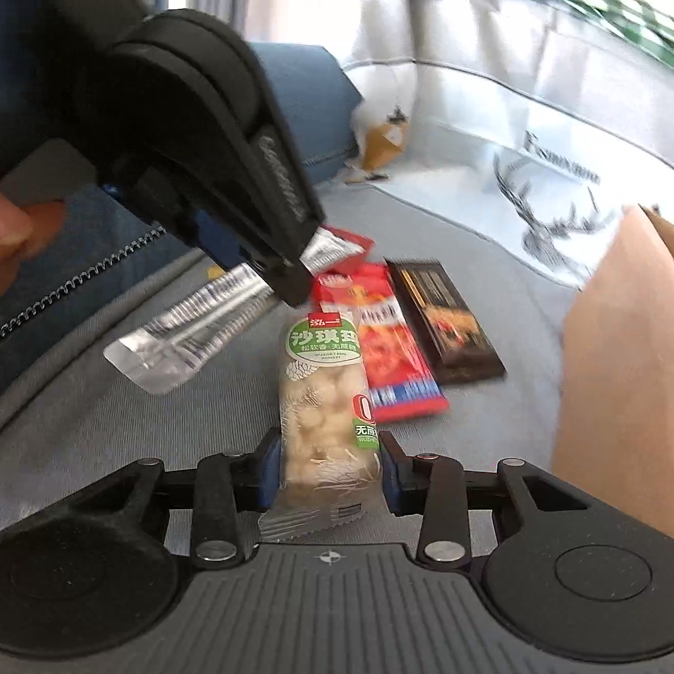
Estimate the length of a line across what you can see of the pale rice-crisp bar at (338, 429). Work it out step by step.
Physical span: about 3.3 cm
Endpoints: (280, 422), (376, 435)
Apparent span = sqrt((376 - 280)^2 + (435 - 422)^2) = 97 px
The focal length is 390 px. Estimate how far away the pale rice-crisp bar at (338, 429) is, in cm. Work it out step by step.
Distance = focal length * physical span / apparent span = 390 * 3.3 / 97 = 13.3 cm
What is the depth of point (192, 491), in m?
0.082
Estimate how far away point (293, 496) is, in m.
0.116
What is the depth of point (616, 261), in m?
0.218
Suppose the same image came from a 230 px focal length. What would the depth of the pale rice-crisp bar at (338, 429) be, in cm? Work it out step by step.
Distance = focal length * physical span / apparent span = 230 * 3.3 / 97 = 7.8 cm
